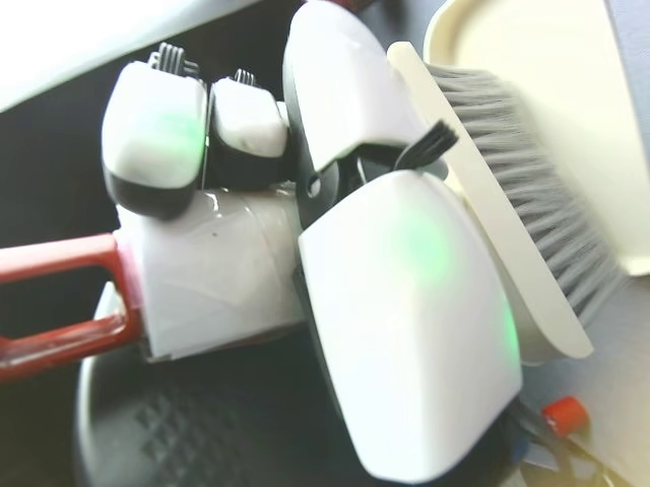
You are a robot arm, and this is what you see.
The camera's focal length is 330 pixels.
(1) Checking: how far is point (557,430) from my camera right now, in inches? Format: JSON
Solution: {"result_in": 11.6}
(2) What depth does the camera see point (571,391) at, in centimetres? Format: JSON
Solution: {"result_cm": 29.7}
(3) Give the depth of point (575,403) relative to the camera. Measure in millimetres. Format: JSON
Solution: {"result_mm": 295}
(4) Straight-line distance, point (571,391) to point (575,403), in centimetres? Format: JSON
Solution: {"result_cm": 1.2}
